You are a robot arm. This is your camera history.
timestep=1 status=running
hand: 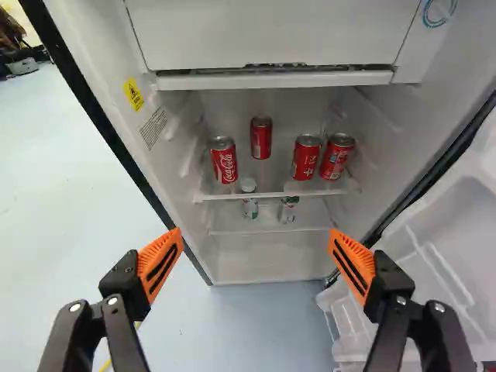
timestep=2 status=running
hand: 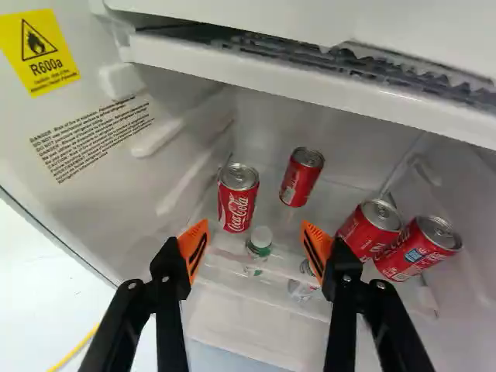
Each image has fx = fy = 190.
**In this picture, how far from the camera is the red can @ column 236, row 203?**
25.0 cm

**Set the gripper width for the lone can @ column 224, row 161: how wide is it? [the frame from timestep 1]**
5.5 cm

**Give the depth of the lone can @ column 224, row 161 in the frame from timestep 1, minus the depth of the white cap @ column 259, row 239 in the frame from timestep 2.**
6.2 cm

